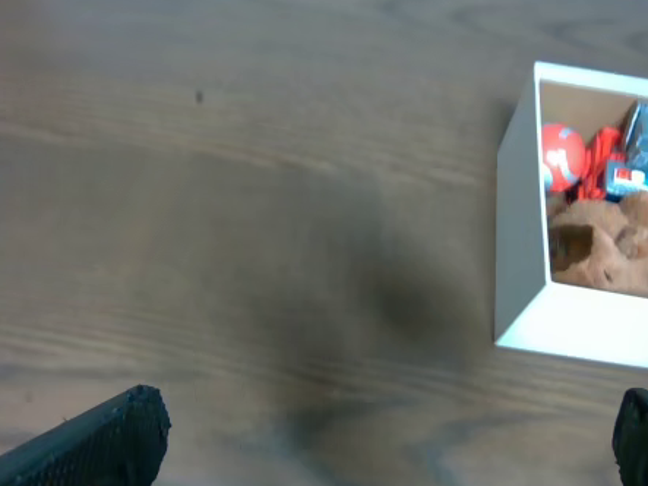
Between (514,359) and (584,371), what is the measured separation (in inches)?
2.01

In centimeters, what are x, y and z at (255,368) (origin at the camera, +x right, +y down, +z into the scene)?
(-4.5, 8.5, 32.9)

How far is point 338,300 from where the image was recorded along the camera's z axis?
35.2 cm

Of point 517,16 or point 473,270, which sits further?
point 517,16

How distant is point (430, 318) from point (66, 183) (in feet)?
1.024

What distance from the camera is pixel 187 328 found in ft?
1.132

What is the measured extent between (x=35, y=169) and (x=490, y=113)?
0.403 meters

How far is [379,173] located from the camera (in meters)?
0.410

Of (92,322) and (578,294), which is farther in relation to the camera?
(92,322)

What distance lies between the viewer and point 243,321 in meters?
0.346

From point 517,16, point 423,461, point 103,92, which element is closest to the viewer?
point 423,461

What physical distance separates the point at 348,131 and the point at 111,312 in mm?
243

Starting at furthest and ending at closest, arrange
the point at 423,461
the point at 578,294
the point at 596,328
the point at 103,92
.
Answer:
the point at 103,92, the point at 423,461, the point at 596,328, the point at 578,294

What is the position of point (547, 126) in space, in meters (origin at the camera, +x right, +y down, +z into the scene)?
(0.174, -0.091, 0.351)

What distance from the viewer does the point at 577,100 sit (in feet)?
1.133

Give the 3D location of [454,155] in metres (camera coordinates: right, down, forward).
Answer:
(0.118, -0.079, 0.419)

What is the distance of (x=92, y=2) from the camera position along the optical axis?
1.765 feet

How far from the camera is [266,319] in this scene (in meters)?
0.346

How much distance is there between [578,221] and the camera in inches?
11.43

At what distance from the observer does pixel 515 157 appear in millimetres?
349

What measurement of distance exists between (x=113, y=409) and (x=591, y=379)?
1.073 feet

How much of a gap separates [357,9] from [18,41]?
343 mm

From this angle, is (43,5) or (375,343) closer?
(375,343)
